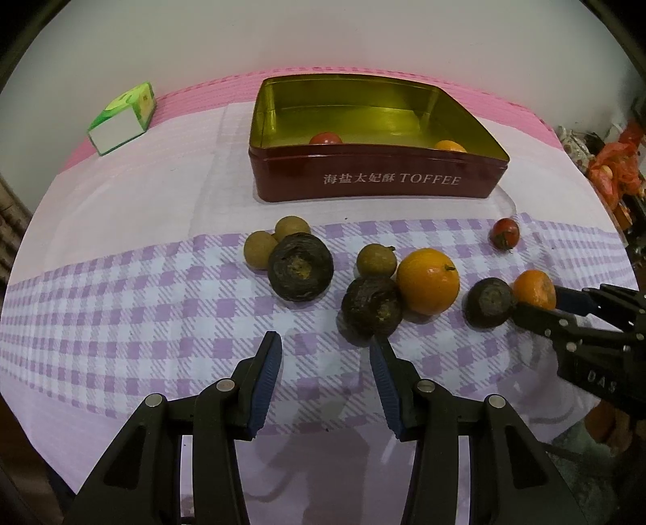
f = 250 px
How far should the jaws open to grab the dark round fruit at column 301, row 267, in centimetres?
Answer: 3.9 centimetres.
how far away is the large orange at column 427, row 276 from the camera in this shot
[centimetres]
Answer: 13.0 centimetres.
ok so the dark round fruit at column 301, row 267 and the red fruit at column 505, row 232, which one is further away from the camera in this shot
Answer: The red fruit.
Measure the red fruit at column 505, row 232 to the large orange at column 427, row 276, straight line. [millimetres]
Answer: 106 millimetres.
